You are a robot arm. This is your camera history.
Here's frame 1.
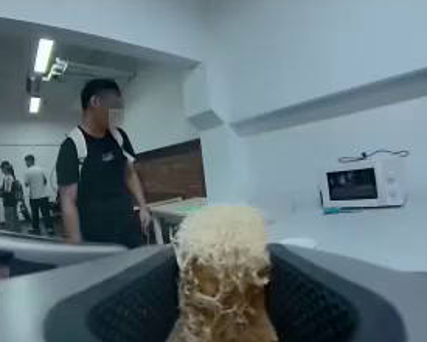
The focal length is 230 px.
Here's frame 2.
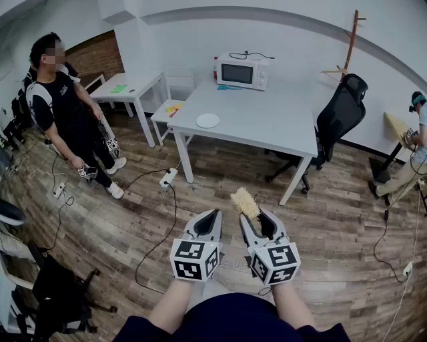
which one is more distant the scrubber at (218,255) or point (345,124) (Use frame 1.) point (345,124)
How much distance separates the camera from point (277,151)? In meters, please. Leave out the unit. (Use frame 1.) 2.00
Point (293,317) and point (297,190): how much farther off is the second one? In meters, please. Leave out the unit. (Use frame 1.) 1.81
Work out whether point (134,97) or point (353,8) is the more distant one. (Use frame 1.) point (134,97)
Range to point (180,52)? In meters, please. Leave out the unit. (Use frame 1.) 2.00
